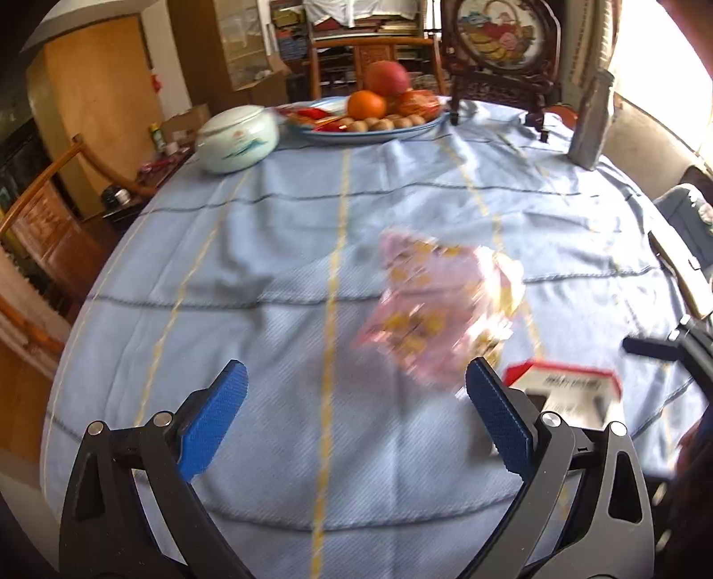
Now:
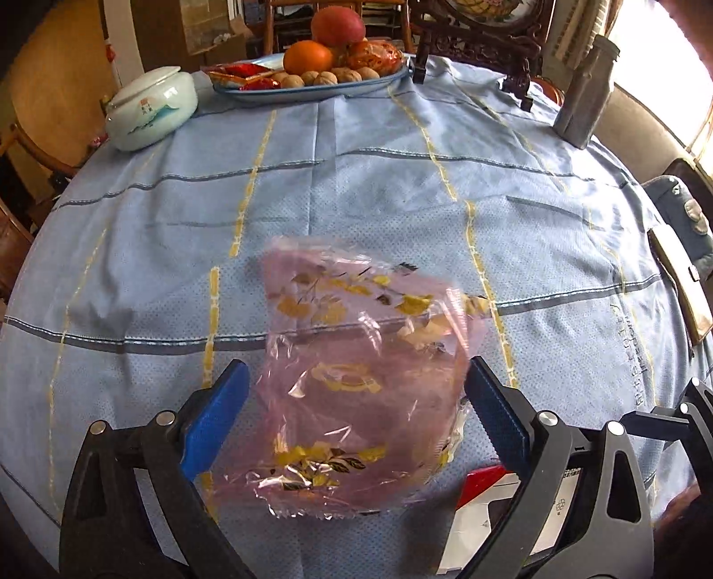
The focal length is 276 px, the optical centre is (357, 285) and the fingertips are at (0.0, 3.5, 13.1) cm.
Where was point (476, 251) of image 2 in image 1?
[502, 247]
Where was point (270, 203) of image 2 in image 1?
[362, 216]
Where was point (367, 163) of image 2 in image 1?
[425, 191]
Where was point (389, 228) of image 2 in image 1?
[445, 232]
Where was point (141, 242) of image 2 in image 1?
[259, 238]
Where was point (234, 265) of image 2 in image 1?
[344, 252]
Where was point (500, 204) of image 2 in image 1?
[518, 217]
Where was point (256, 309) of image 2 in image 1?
[363, 279]
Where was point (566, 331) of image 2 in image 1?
[568, 299]
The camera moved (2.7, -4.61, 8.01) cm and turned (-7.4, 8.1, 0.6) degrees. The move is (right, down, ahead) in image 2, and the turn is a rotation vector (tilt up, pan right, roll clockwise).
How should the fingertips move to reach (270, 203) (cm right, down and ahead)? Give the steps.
Match in image 1: (362, 216)
Lens distortion: too large to triangulate
Depth by eye ≈ 17.9 cm
Right of the camera ≈ -6.1 cm
Down from the camera ≈ -5.7 cm
Offset = (right, down, depth) − fingertips = (-6.1, -5.7, 17.9) − (0.0, 3.5, 13.1) = (-6.1, -9.2, 4.8) cm
Between the fingers? no
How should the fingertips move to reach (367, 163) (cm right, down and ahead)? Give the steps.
Match in image 1: (425, 191)
Lens distortion: too large to triangulate
Depth by eye ≈ 20.5 cm
Right of the camera ≈ 0.8 cm
Down from the camera ≈ -9.8 cm
Offset = (right, down, depth) − fingertips = (0.8, -9.8, 20.5) − (0.0, 3.5, 13.1) = (0.8, -13.3, 7.4) cm
Between the fingers? no
